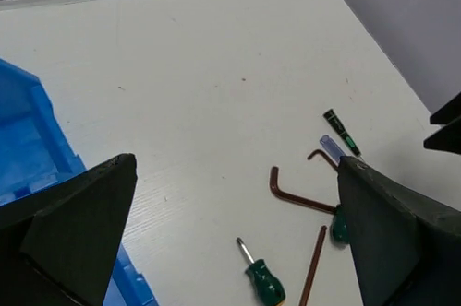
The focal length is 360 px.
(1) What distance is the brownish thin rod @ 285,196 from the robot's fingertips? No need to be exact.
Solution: about 417 mm
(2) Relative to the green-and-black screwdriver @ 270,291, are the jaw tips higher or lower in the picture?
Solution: higher
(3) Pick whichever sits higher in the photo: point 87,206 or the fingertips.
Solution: the fingertips
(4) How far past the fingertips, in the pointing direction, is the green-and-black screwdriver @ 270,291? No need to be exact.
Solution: about 40 mm
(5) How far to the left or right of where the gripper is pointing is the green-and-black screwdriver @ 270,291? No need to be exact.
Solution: right: 33 mm
